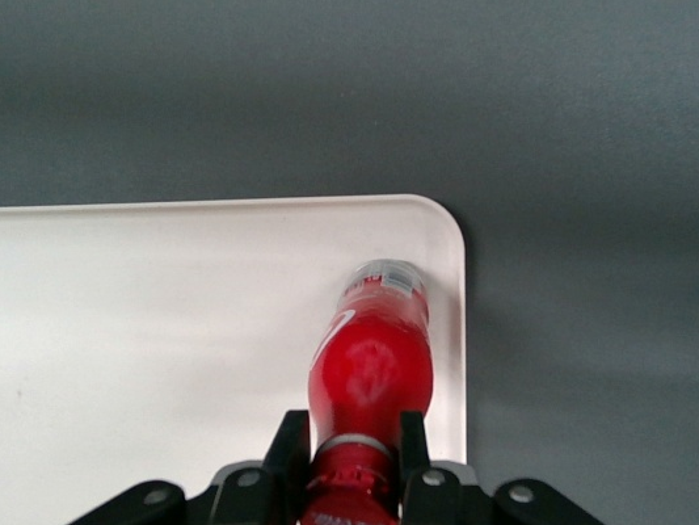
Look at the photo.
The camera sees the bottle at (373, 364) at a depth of 16.8 cm.
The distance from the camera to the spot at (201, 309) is 33.6 cm.
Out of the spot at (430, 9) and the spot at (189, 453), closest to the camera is the spot at (430, 9).
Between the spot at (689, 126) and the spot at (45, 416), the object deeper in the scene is the spot at (45, 416).
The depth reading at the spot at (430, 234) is 30.7 cm.
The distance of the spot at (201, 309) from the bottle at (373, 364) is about 19.8 cm.
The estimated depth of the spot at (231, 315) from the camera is 33.3 cm.
